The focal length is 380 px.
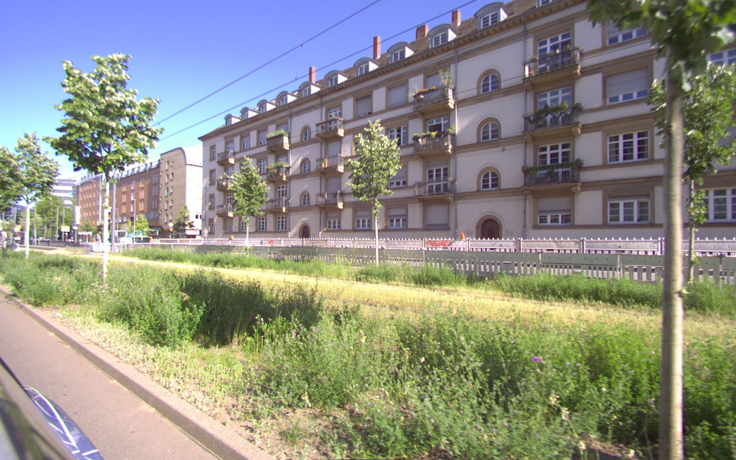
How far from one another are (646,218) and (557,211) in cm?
419

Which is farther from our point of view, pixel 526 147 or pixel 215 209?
pixel 215 209

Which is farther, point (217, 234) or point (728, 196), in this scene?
point (217, 234)

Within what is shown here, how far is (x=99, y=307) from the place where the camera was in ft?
26.0

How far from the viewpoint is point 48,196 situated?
15.5 m

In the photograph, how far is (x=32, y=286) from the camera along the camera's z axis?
8.82 metres

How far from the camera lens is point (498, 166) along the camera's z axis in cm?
2458

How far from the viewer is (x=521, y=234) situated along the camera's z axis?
2348cm

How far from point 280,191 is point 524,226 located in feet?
83.9

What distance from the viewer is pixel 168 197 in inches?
3120

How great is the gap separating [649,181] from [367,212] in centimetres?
1911

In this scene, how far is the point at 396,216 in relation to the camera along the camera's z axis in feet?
98.9

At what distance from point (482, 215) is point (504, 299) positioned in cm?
1576

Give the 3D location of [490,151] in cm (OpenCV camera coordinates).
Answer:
(836, -486, 2496)

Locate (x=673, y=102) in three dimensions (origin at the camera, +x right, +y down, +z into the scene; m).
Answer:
(1.75, -0.69, 2.15)

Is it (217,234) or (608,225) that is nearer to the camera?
(608,225)

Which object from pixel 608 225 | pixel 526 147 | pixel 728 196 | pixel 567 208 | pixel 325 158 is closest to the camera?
pixel 728 196

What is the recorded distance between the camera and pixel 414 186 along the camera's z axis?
28.9 metres

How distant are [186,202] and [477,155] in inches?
2519

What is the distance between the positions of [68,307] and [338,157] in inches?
1122

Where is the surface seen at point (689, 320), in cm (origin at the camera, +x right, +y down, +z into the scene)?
(633, 173, 741)

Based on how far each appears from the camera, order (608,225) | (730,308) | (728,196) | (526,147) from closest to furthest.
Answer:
(730,308) → (728,196) → (608,225) → (526,147)

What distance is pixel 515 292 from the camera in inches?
437
